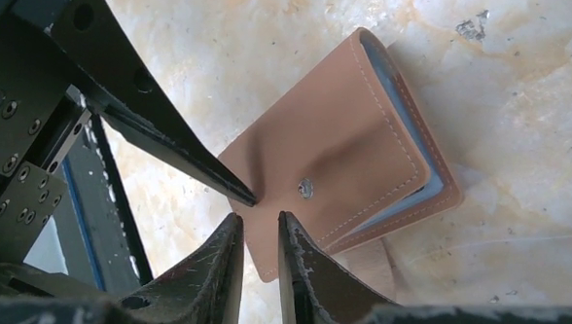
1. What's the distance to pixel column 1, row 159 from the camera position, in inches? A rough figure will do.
5in
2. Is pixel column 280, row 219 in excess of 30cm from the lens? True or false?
False
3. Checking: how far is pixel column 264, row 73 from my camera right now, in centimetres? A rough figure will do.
23cm
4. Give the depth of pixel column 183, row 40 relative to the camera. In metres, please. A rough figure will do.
0.27m
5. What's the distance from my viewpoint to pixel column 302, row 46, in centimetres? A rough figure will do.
21cm
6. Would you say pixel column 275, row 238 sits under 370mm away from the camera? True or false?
True
